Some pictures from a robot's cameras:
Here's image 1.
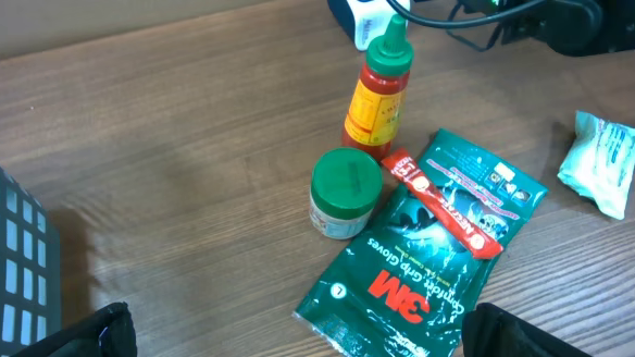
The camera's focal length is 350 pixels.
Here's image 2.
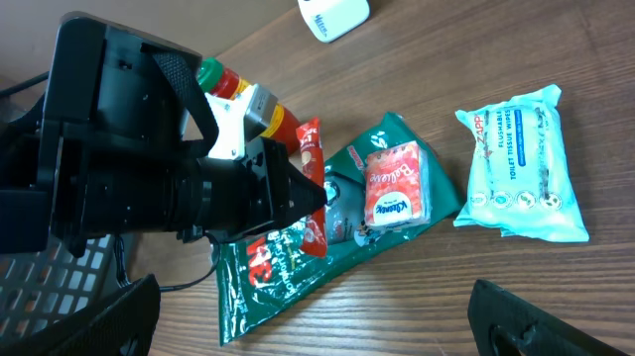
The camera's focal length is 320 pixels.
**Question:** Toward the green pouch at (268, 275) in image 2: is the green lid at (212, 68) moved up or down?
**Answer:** down

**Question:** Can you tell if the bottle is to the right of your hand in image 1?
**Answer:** yes

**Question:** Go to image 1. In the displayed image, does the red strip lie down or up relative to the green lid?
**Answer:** down

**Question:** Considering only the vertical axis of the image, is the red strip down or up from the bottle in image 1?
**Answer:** down

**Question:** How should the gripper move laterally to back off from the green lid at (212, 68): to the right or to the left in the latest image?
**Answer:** right

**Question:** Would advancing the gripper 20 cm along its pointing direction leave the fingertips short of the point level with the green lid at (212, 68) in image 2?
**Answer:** yes

